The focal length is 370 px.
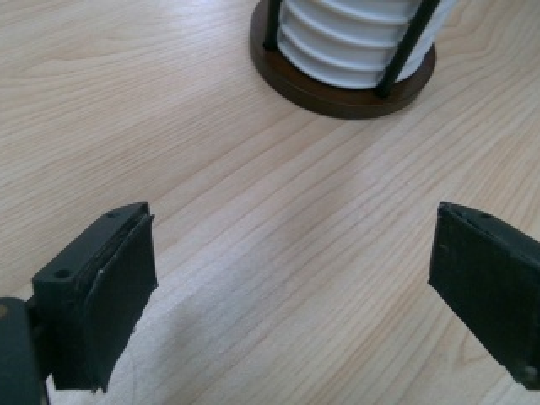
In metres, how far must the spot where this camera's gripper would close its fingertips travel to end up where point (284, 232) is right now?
0.05

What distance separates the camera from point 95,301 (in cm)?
6.9

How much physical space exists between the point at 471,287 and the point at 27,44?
231 millimetres

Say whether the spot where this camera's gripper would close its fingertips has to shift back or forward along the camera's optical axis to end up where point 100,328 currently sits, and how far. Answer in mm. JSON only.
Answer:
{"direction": "back", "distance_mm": 43}

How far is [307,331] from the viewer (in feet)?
0.47

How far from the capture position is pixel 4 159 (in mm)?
158

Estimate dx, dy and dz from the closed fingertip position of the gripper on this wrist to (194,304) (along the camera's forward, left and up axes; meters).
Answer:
(0.027, 0.034, -0.032)

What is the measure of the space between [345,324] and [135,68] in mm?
164

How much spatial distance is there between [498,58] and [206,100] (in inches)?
7.32

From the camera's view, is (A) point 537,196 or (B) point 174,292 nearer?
(B) point 174,292

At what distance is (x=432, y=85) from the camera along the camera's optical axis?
0.22 metres

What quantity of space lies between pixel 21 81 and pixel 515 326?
220mm

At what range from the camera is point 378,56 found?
174 millimetres

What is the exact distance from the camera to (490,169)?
191 millimetres

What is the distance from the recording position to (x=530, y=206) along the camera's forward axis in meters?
0.18

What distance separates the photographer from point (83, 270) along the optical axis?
0.07m

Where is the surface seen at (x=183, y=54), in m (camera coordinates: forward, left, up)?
(0.202, 0.049, 0.082)

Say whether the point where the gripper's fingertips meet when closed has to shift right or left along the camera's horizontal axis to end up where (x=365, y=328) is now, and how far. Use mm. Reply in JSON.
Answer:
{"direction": "right", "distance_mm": 32}

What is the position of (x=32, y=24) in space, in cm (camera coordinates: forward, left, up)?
(19.8, 13.3, 10.0)

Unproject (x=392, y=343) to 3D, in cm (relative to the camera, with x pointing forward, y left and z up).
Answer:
(14.3, -4.7, -5.5)

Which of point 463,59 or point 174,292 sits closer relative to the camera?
point 174,292

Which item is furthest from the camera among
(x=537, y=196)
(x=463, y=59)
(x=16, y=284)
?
(x=463, y=59)

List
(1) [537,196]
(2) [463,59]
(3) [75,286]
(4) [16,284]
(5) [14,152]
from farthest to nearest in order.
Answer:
(2) [463,59]
(1) [537,196]
(5) [14,152]
(4) [16,284]
(3) [75,286]

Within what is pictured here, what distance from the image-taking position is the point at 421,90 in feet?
0.66

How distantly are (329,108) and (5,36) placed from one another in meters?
0.18

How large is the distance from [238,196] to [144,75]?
8.8 centimetres
